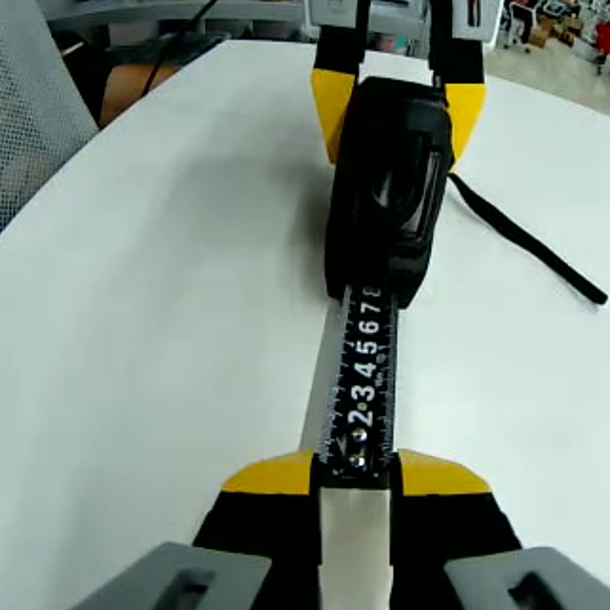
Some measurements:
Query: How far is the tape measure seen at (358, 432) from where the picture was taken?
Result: 0.123m or so.
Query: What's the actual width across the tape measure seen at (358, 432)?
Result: Something like 0.021m.
